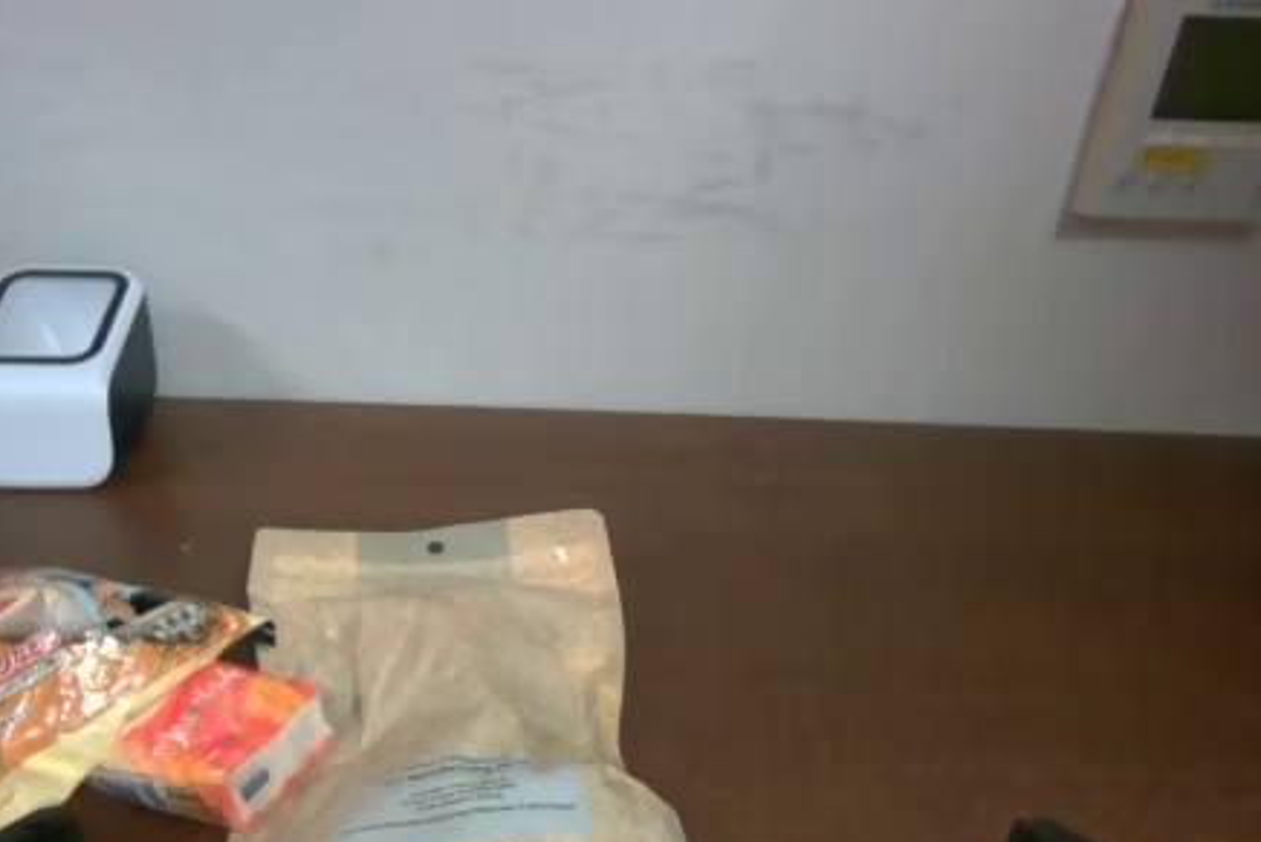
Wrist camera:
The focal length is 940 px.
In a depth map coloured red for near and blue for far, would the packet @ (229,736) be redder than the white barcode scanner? yes
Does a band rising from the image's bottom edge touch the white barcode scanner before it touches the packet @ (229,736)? no
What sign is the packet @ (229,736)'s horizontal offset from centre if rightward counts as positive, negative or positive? negative
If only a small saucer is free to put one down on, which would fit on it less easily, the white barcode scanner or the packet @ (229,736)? the white barcode scanner
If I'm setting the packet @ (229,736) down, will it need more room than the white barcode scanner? no
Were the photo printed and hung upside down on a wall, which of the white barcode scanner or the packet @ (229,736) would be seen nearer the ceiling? the packet
